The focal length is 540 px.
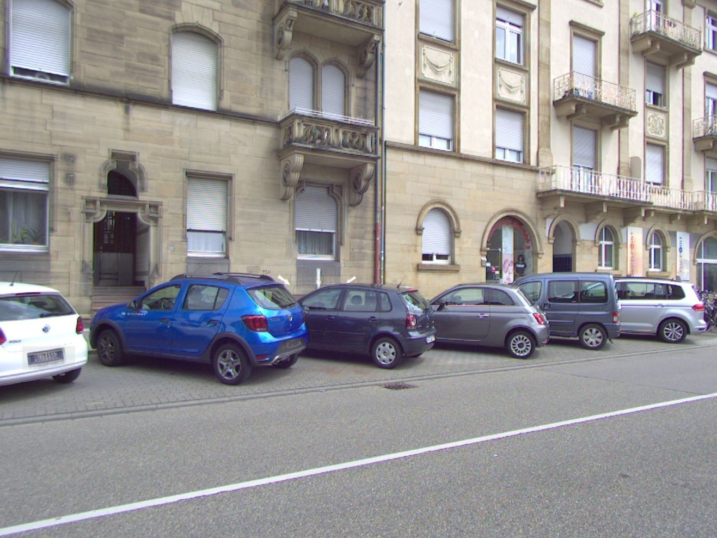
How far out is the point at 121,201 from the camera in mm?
13076

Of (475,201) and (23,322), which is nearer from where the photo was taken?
(23,322)

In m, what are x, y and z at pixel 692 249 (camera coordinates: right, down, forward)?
(16.36, -0.94, 26.55)

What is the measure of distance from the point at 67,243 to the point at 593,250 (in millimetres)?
19365

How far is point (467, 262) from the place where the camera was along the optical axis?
61.6 feet

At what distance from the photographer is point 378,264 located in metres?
16.8

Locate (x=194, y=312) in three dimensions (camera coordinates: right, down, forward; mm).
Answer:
(-2591, 665, 8426)

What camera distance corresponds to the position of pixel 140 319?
8829 mm

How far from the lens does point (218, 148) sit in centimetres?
1426

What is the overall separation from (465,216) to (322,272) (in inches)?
233

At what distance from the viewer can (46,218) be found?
12.2 m

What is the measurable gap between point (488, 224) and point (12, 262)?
14.8 metres

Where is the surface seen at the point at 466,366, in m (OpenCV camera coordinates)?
(2.02, 1.75, 10.07)

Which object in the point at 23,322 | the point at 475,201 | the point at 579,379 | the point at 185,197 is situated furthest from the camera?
the point at 475,201

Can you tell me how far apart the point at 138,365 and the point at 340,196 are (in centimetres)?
861

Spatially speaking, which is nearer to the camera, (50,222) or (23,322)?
(23,322)

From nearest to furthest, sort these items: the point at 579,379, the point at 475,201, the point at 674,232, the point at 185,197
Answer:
the point at 579,379 < the point at 185,197 < the point at 475,201 < the point at 674,232

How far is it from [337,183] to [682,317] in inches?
398

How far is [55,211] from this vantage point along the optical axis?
12196mm

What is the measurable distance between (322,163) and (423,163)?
3788 millimetres

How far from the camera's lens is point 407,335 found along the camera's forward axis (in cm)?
987

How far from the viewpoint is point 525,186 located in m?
20.3

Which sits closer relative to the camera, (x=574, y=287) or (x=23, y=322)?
(x=23, y=322)
